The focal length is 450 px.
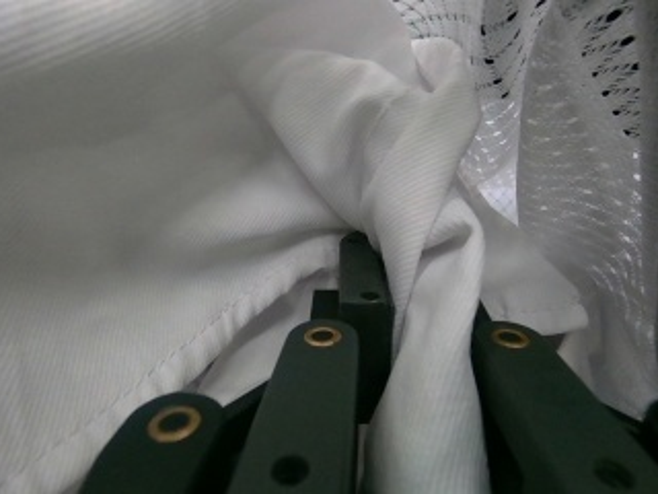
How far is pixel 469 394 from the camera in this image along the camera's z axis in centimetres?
7.0

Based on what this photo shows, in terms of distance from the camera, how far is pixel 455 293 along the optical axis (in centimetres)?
8.0

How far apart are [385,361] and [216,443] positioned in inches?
1.35

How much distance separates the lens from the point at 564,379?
61 mm

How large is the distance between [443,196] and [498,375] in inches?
1.56

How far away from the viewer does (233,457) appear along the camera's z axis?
0.063 meters

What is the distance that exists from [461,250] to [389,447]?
0.134ft

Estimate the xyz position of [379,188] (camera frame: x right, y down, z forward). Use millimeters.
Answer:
(10, -12, 91)

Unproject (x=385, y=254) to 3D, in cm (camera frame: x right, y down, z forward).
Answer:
(1.2, 0.1, 9.1)

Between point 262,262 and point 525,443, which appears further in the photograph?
point 262,262

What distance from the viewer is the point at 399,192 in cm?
8.9

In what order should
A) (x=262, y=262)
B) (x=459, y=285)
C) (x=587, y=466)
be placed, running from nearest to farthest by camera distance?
(x=587, y=466)
(x=459, y=285)
(x=262, y=262)

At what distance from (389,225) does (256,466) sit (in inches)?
2.13

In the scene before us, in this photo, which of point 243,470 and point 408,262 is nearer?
point 243,470

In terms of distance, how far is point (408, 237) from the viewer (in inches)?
3.47

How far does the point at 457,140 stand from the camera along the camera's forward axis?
3.47 inches

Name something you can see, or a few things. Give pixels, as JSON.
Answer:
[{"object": "mesh bag", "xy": [578, 194]}, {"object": "white cloth", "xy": [114, 206]}]

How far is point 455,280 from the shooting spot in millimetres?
83
